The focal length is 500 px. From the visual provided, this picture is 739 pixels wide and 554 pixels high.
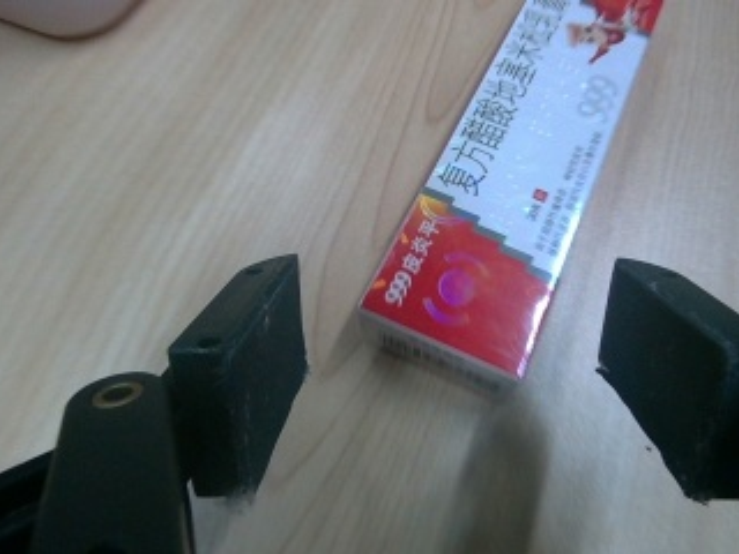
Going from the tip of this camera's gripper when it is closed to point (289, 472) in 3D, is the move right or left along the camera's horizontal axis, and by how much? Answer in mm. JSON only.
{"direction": "left", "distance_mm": 37}

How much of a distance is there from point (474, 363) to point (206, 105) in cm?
12.4

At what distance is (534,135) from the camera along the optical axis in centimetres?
12.8

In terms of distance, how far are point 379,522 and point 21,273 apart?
12.0 centimetres

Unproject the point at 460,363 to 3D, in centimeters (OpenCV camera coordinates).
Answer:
(2.1, 1.9, 11.1)

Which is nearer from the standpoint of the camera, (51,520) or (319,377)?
(51,520)

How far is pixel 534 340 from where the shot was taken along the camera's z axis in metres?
0.11

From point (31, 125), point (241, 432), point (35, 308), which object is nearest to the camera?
point (241, 432)

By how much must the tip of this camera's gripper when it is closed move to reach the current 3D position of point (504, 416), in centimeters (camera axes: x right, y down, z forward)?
(1.5, 2.7, 1.0)

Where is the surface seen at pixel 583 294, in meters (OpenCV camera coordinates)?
(0.059, 0.005, 0.134)

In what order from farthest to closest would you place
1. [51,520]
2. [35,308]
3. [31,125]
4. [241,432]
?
[31,125], [35,308], [241,432], [51,520]

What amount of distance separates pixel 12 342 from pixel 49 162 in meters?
0.06

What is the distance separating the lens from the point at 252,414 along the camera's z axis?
7.6 cm

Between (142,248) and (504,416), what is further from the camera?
(142,248)

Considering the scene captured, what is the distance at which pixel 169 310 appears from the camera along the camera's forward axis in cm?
14.0

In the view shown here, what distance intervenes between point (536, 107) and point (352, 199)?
58mm

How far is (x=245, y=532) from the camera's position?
116 millimetres

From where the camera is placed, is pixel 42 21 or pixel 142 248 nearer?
pixel 142 248

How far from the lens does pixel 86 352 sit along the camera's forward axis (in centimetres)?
13.7

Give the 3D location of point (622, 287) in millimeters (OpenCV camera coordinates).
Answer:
(47, 2, 89)

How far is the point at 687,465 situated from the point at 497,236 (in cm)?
6.1

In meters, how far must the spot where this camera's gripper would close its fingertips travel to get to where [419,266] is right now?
0.01

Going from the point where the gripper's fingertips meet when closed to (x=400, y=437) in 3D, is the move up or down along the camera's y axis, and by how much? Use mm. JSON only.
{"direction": "down", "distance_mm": 32}

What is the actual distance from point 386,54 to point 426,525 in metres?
0.15

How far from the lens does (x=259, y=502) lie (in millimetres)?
118

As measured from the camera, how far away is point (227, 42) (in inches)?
7.15

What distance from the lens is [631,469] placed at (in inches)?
4.52
